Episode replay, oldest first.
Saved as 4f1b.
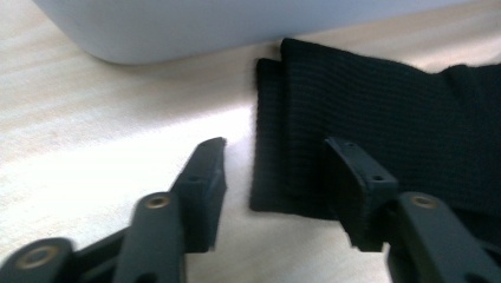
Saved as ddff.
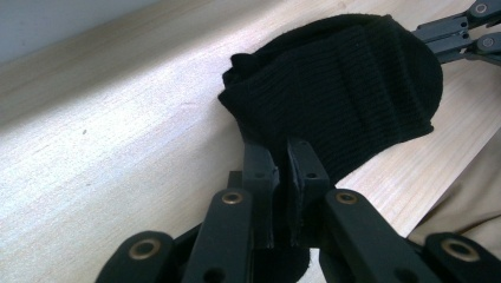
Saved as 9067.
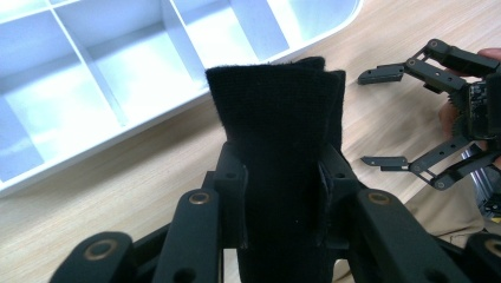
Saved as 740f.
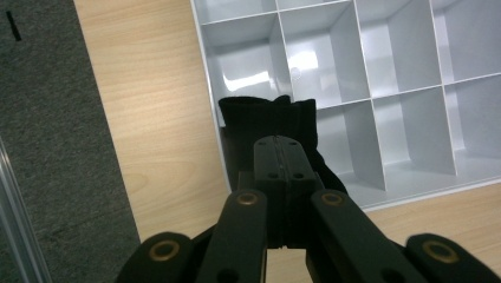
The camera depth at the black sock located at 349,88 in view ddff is 11.7 centimetres.
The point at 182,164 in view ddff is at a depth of 13.4 centimetres.
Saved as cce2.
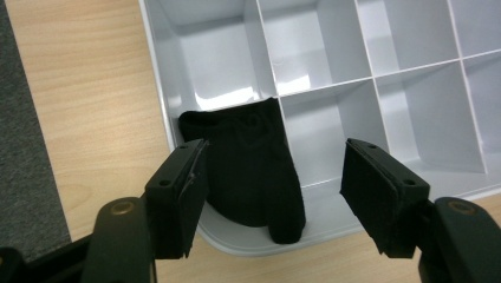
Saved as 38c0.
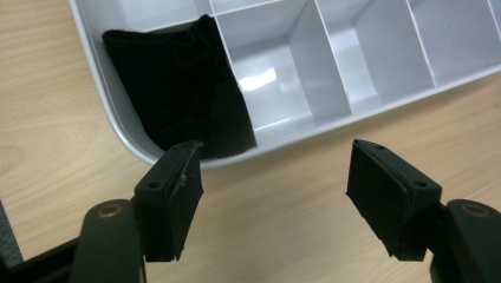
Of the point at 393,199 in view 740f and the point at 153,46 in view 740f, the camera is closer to the point at 393,199 in view 740f.
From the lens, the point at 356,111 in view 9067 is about 26.9 centimetres away.
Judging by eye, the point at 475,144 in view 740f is 25.4 centimetres from the camera.
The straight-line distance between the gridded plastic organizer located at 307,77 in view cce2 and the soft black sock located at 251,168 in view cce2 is 10.2 centimetres.
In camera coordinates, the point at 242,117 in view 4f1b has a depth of 12.0 centimetres.
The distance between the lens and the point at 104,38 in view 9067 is 18.9 centimetres.
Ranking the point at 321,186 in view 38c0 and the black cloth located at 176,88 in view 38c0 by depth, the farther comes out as the point at 321,186 in view 38c0.
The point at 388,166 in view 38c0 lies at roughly 7.8 centimetres from the camera.
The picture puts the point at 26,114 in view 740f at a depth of 77.9 centimetres.
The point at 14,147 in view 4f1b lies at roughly 9.8 centimetres from the camera.
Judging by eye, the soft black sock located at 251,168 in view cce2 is 14.6 centimetres from the camera.
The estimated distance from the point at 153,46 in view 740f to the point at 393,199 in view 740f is 24.1 centimetres.
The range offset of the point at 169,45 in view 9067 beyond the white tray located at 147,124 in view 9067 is 6.6 centimetres.
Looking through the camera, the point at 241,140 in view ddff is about 14.6 centimetres away.
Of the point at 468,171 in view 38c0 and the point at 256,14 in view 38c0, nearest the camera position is the point at 256,14 in view 38c0.
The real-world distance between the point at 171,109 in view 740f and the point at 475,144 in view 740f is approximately 30.1 centimetres.
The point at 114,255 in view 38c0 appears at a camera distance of 5.3 centimetres.
